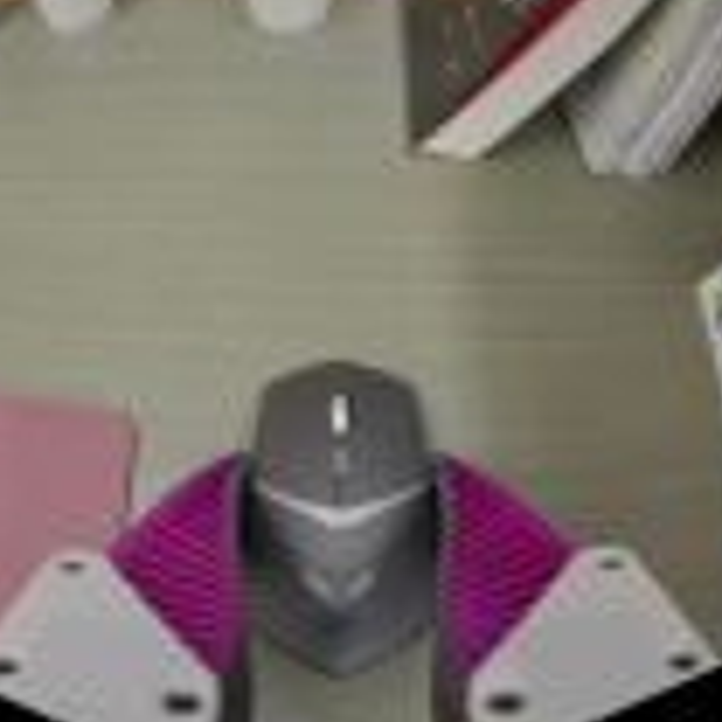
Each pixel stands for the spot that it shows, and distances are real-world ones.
Query: Please estimate how far pixel (683, 392) lies from pixel (565, 142).
Result: From pixel (683, 392) to pixel (565, 142) it is 14.1 cm.
Query: Please estimate how far pixel (225, 468) lies from pixel (329, 697).
Result: From pixel (225, 468) to pixel (329, 697) it is 9.9 cm.
Query: Please estimate how far pixel (301, 45) lies from pixel (531, 197).
Result: From pixel (301, 45) to pixel (531, 197) it is 16.1 cm.
